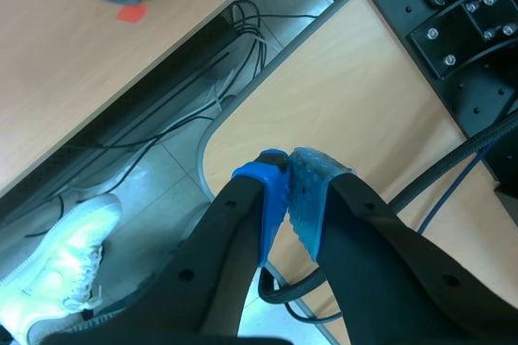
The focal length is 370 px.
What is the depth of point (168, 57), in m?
0.495
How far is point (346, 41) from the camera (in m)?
0.352
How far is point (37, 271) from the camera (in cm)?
57.4
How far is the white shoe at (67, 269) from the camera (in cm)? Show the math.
True span ≈ 13.5 cm
Edges: (40, 242), (100, 302)
Apparent span = √((100 - 40)² + (302 - 242)²) = 85 px
Distance from the camera = focal length × true span / apparent span = 370 × 13.5 / 85 = 58.8 cm
